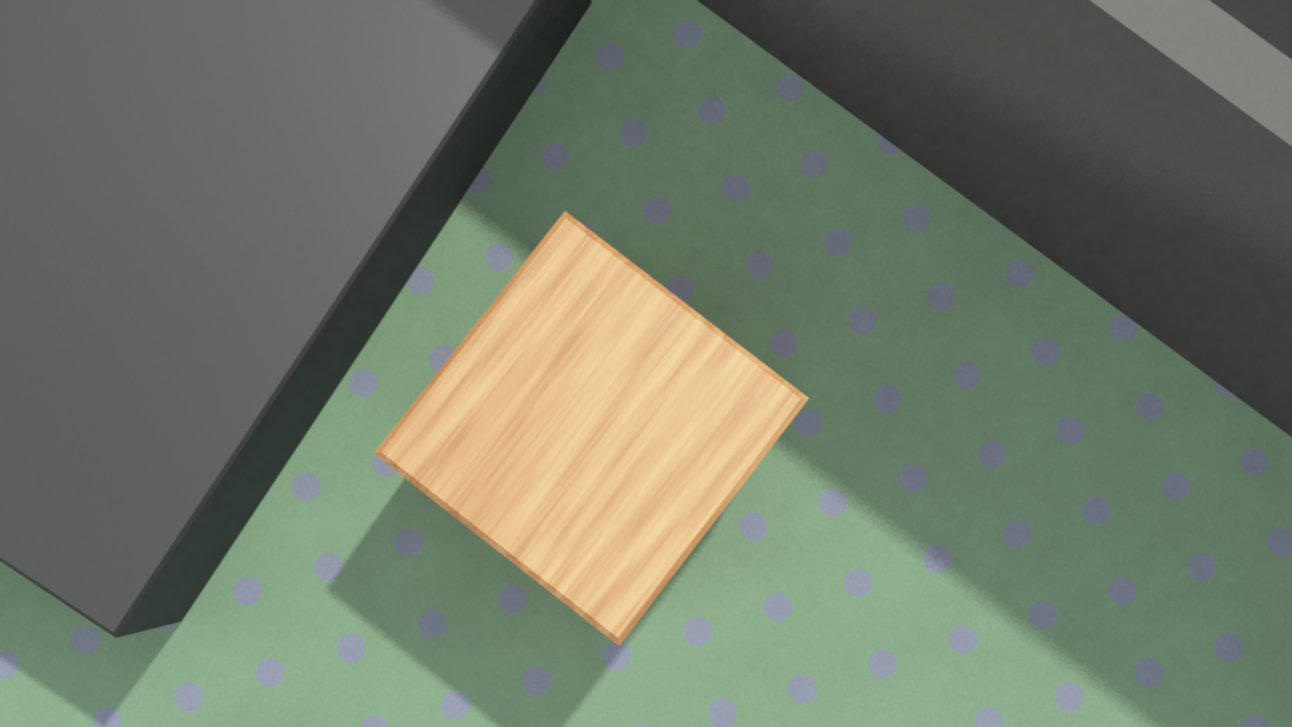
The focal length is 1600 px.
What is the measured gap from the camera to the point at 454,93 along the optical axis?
0.302m

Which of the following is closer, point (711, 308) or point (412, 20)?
point (412, 20)

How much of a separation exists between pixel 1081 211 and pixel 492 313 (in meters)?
0.113

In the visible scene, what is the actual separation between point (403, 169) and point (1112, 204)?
0.429 feet

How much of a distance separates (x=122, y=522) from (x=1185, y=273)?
202 mm

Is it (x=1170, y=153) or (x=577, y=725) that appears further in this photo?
(x=577, y=725)

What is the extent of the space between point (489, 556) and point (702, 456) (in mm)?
73

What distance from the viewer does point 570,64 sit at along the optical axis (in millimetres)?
347

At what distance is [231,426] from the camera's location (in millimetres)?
297

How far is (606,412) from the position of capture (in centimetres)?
28.5

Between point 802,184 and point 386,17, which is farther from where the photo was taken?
point 802,184

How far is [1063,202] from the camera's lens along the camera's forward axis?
0.307 meters

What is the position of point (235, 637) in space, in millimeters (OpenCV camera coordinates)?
(-86, 57, 336)

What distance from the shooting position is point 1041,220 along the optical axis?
1.065ft

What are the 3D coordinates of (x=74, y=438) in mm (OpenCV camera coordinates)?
(-106, 14, 296)

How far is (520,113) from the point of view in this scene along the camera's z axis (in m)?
0.347

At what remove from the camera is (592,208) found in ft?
1.131
